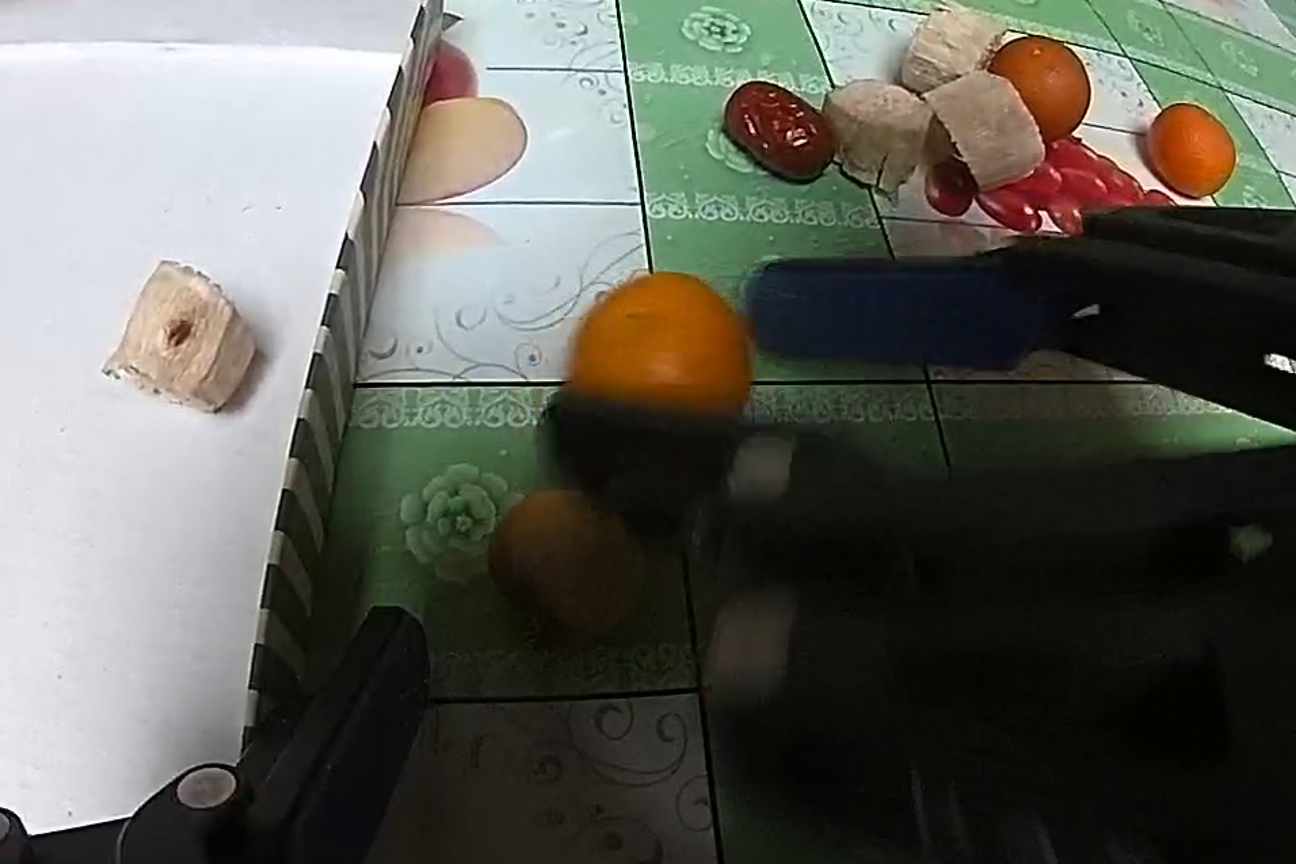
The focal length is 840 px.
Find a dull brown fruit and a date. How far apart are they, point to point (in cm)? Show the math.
Dull brown fruit: pixel (563, 556), depth ~ 12.7 cm
Date: pixel (778, 130), depth ~ 18.8 cm
Gap across the image ~ 9.8 cm
Depth gap = 18.8 - 12.7 = 6.1 cm
Total distance = sqrt(gap across the image**2 + depth gap**2) = sqrt(9.8**2 + 6.1**2) = 11.5 cm
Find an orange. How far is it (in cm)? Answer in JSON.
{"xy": [666, 343], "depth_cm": 13.5}
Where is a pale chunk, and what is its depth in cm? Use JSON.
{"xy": [185, 339], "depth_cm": 12.6}
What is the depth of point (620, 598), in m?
0.13
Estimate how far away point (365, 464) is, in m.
0.15
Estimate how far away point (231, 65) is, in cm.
18.7
